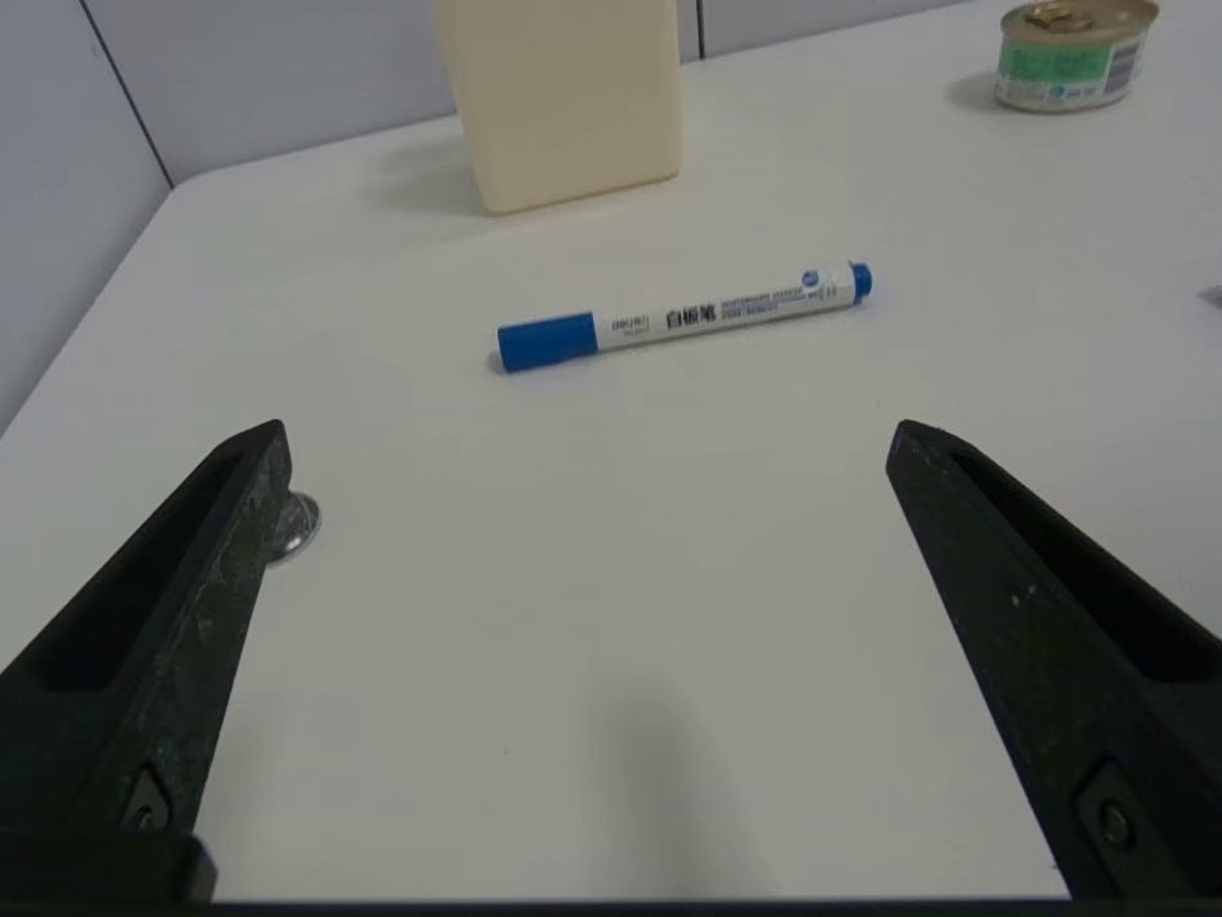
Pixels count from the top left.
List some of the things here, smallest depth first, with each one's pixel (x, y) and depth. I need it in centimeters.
1. blue whiteboard marker: [563, 338], 32.3 cm
2. small tin can: [1057, 55], 39.0 cm
3. beige plastic container: [558, 101], 40.4 cm

